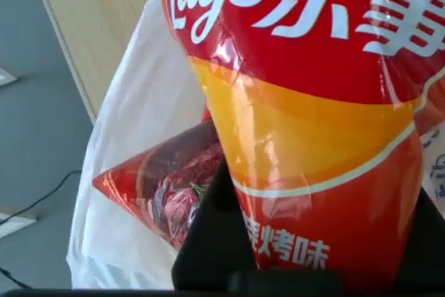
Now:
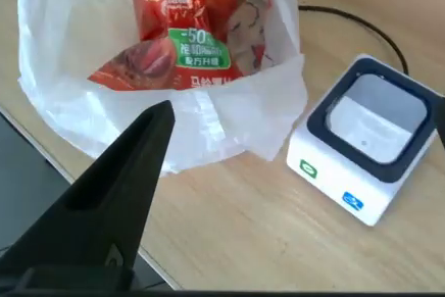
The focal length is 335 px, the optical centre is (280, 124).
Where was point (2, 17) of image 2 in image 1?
[120, 16]
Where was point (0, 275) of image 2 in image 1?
on the gripper
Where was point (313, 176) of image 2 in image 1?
out of view
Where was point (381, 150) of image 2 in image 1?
out of view
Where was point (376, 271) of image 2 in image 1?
out of view
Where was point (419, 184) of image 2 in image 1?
out of view
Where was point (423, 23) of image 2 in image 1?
out of view
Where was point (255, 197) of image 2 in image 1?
out of view
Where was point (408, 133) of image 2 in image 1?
out of view
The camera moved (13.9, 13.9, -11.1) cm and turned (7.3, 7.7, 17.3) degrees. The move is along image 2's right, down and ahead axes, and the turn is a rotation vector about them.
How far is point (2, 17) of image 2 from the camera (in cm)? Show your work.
Match in image 1: (120, 16)
Lens distortion: small
Corrected for the turn = (120, 16) rotated by (-7.3, -7.7, -17.3) degrees = (45, 116)
Parallax in y = 116 - 17 = 99 px
Pixels from centre = 116 - 124 = -8 px
Depth = (focal length · move down - pixels from centre · move ahead) / parallax = (335 · 13.9 - (-8) · (-11.1)) / 99 = (4656.5 - 88.8) / 99 = 4567.7 / 99 = 46.1 cm
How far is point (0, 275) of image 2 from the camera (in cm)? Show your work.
Match in image 1: it moves with the camera, so can't triangulate
Estimated depth ≈ 6.1 cm
